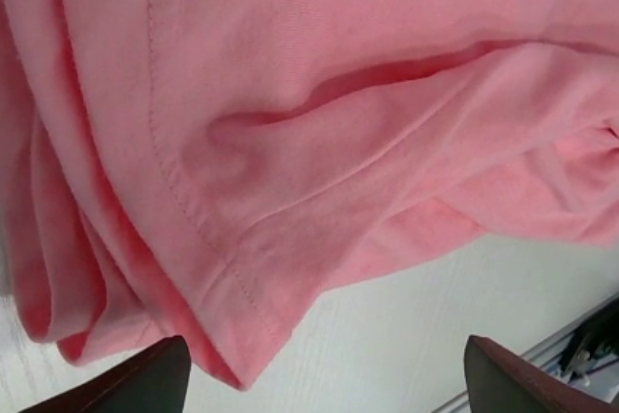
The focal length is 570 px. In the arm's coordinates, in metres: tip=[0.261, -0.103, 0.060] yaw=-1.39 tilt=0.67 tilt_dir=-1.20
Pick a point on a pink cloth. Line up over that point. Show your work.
Pink cloth: pixel (247, 118)
Where the gripper would land: (265, 289)
Error right in the image ≈ 0.006 m (measured in the arm's xy plane; from this camera angle, the point appears left of the landing spot)
Error up in the image ≈ 0.047 m
Image right, in the arm's axes = (cos(yaw), sin(yaw)) = (cos(-1.39), sin(-1.39)) = (0.180, -0.984)
Image up, in the arm's axes = (-sin(yaw), cos(yaw)) = (0.984, 0.180)
Move = error right * image right + error up * image up = 0.006 * (0.180, -0.984) + 0.047 * (0.984, 0.180) = (0.047, 0.003) m
New position = tip + move = (0.261, -0.103) + (0.047, 0.003) = (0.308, -0.100) m
Length of the move = sqrt(0.047^2 + 0.003^2) = 0.047 m
Lined up before moving (within 0.02 m)? 0.047 >= 0.02, so no
